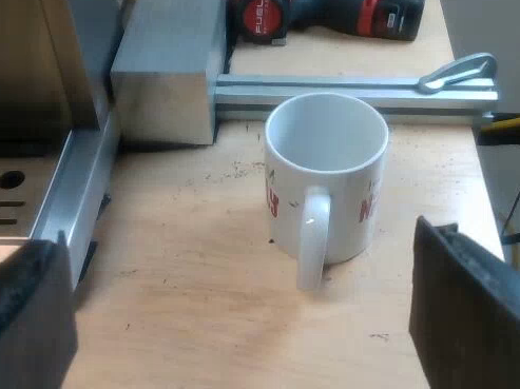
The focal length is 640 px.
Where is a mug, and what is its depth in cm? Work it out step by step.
Position in the image: (326, 140)
Endpoints: (326, 93), (326, 263)
Size in pixels = 263 - 93 = 170 px
Physical size: about 11.9 cm
Depth = focal length * physical size / size in pixels = 640 * 11.9 / 170 = 44.8 cm
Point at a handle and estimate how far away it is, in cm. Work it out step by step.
Position in the image: (314, 228)
Endpoints: (300, 238), (327, 240)
Size in pixels = sqrt((327 - 300)^2 + (240 - 238)^2) = 27 px
Physical size: about 1.7 cm
Depth = focal length * physical size / size in pixels = 640 * 1.7 / 27 = 40.3 cm
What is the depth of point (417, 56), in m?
0.639
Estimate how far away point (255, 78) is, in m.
0.576
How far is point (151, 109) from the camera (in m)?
0.533
